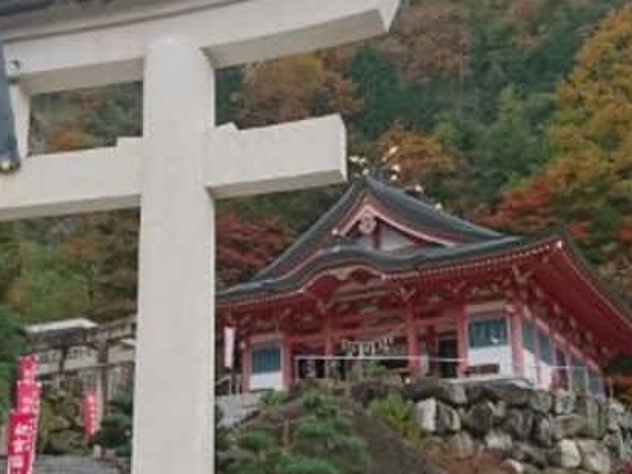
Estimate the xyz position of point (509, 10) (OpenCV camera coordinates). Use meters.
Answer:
(10.31, -12.09, 50.49)

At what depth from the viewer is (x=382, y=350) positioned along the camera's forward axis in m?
20.9

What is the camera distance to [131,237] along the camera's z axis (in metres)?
31.5

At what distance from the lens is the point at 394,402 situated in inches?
640

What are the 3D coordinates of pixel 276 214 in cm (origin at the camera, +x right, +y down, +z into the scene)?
(-152, -83, 3498)

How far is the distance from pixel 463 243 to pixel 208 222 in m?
15.3

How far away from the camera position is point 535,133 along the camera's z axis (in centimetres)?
3853

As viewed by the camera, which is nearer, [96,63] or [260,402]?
[96,63]

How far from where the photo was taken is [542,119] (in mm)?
40719

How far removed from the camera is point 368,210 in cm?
2325

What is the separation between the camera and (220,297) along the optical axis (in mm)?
20817

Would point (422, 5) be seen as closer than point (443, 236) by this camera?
No

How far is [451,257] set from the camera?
18685 millimetres

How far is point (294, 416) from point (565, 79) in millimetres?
29645

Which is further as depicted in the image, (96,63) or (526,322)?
(526,322)

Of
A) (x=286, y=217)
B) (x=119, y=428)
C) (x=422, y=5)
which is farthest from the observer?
(x=422, y=5)

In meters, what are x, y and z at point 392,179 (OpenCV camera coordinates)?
(2.34, -1.76, 28.68)

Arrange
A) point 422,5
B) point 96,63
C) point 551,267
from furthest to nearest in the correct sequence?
point 422,5
point 551,267
point 96,63

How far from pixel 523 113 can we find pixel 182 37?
34.4 metres

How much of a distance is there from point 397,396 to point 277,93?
31251mm

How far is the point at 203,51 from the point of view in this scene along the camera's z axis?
750 centimetres

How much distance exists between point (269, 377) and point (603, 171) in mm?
14005

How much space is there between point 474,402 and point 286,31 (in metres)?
11.4
